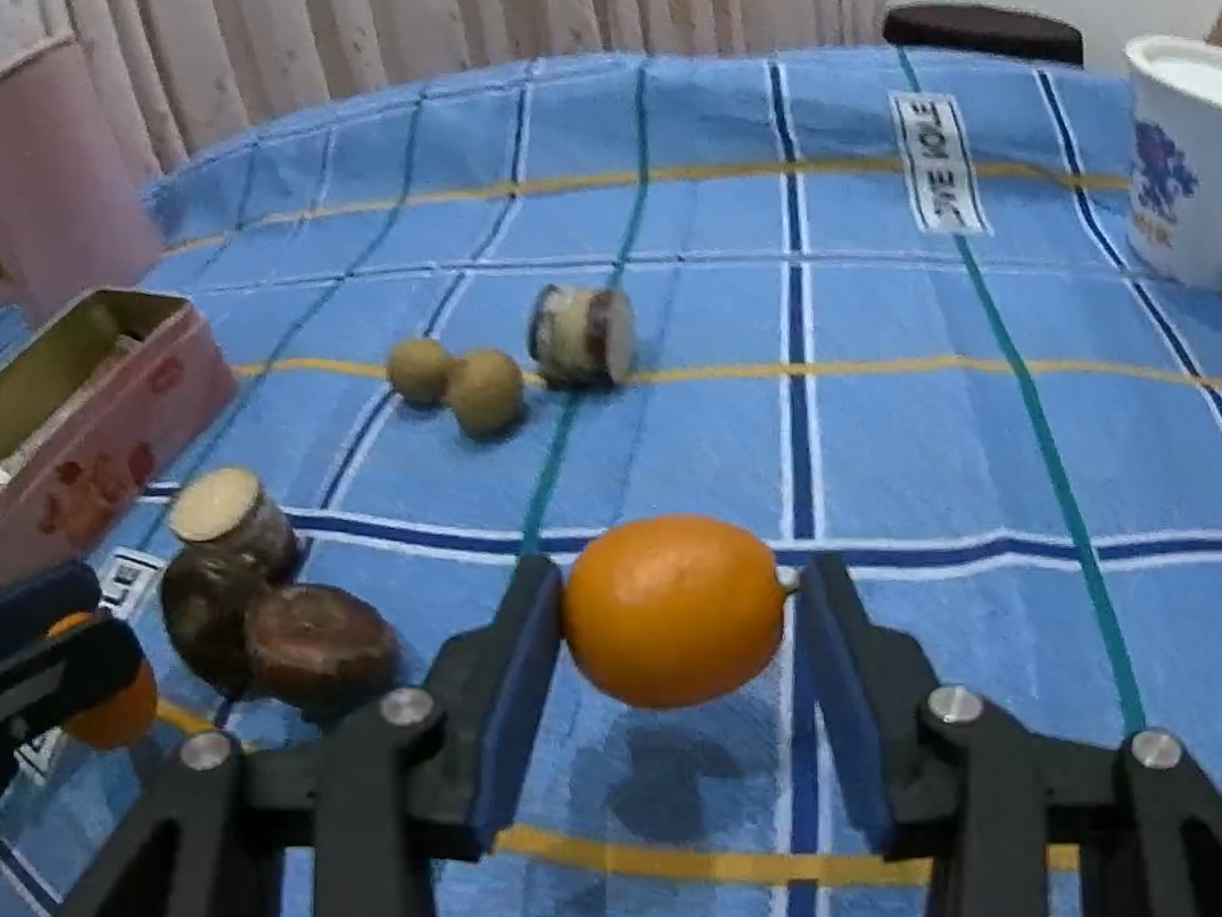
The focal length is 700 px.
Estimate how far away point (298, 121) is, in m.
0.44
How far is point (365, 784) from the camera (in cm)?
6.2
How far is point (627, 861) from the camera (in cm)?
11.7
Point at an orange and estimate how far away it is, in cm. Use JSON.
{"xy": [674, 603], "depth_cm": 10.8}
